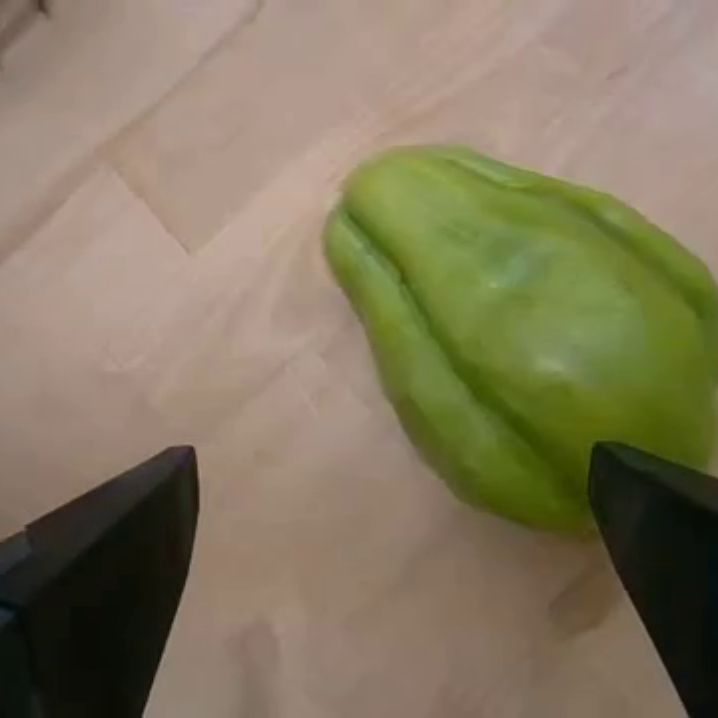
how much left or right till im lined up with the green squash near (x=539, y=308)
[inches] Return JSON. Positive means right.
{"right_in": 1.3}
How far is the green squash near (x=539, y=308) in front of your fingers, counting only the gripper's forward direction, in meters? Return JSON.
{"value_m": 0.037}
